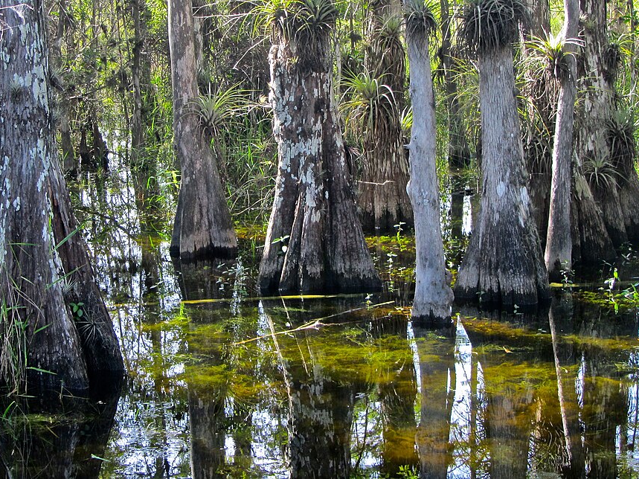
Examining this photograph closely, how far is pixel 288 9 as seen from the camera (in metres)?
10.5

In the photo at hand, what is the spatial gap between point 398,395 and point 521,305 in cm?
294

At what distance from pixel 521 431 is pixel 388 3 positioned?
31.2 ft

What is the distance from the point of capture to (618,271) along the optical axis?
38.0 ft

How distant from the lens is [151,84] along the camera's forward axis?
22118 mm

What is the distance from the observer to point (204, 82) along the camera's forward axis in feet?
53.7

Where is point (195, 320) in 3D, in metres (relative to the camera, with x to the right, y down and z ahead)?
(-1.52, 0.99, 10.10)

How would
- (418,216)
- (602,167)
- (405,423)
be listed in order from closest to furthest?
(405,423), (418,216), (602,167)

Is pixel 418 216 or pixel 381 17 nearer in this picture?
pixel 418 216

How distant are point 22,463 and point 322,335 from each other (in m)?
3.88

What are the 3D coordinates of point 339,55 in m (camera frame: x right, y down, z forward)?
(0.36, -3.28, 14.71)

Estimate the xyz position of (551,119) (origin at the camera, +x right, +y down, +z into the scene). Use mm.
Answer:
(3346, -1732, 11923)

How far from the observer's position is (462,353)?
866 cm

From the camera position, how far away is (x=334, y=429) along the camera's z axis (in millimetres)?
7063

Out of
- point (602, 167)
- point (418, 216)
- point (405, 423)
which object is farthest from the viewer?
point (602, 167)

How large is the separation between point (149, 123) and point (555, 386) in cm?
1689

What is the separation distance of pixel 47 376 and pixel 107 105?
17929mm

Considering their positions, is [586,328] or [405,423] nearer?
[405,423]

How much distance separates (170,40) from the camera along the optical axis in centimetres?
1289

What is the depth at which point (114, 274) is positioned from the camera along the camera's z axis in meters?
12.4

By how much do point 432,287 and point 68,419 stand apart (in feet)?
14.0

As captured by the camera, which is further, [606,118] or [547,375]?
[606,118]

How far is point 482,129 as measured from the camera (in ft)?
33.7
